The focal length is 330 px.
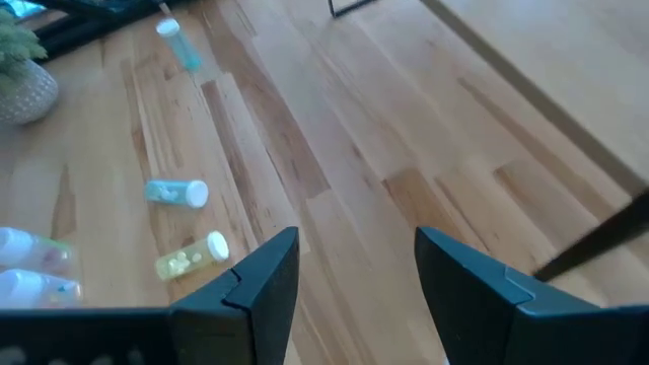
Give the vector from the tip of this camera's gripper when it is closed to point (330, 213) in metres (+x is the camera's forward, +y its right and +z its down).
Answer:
(0.206, -0.012, 0.011)

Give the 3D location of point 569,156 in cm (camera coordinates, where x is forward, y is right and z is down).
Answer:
(30.0, 21.9, -2.4)

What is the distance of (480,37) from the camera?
188mm

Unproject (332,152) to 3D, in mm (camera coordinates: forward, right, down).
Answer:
(348, 1, -32)

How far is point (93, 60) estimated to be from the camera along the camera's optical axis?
1.682 ft

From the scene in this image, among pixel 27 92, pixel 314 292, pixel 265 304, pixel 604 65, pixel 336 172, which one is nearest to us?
pixel 265 304

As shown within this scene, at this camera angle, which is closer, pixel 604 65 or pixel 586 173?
pixel 604 65

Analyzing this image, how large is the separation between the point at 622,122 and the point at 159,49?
55.3 cm

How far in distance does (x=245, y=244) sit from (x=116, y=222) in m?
0.159

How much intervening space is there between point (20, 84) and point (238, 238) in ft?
1.194

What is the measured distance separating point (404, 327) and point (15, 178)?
502mm

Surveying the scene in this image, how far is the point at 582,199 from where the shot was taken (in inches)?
11.01

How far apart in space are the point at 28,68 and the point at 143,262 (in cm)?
31.7

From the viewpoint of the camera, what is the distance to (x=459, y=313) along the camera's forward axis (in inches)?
3.02

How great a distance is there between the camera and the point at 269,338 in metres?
0.071

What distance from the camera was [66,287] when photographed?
1.028ft

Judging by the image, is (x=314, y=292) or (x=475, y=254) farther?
(x=314, y=292)

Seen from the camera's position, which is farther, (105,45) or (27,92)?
(105,45)

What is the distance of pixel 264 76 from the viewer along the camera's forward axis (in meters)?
0.422

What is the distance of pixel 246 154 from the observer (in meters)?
0.368

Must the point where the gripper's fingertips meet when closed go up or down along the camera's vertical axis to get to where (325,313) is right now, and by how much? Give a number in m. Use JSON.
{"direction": "down", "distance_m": 0.091}

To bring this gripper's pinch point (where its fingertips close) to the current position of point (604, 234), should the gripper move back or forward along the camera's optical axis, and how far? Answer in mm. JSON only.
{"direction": "forward", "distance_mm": 51}

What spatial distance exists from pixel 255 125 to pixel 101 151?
204 mm

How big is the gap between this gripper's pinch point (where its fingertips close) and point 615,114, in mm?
135

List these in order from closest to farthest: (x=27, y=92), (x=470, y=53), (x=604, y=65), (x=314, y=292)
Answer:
(x=604, y=65) < (x=314, y=292) < (x=470, y=53) < (x=27, y=92)

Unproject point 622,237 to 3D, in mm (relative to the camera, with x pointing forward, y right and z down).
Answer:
(153, 136, 26)

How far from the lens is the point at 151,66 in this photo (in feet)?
1.568
